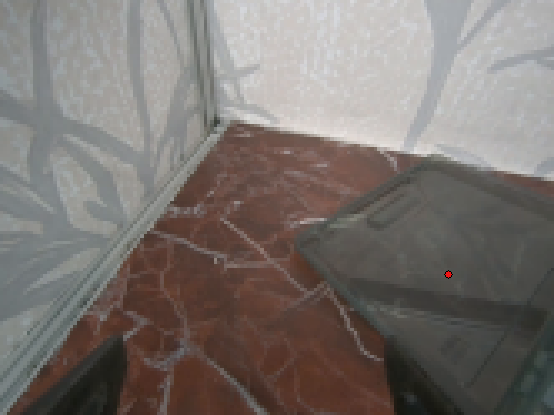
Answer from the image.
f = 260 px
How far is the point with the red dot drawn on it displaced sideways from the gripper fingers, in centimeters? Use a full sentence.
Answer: Relative to the jaws, the side-to-side position of the point with the red dot drawn on it is 21.2cm right.
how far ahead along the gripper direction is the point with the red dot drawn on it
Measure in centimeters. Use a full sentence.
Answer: Along where the gripper points, the separation between its tips and the point with the red dot drawn on it is 15.6cm.
